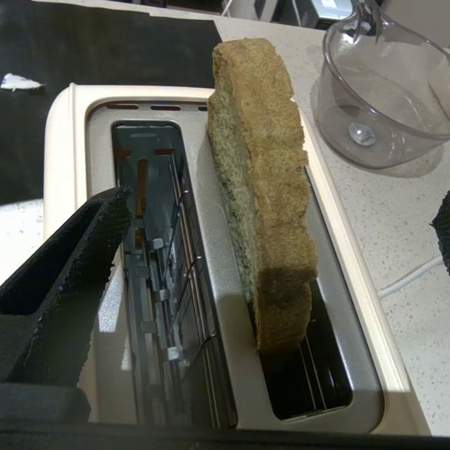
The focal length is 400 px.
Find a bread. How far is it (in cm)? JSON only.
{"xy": [255, 129], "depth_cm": 9.7}
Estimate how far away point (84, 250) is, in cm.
9.4
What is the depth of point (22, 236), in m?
0.304
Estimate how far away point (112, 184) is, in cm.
15.4
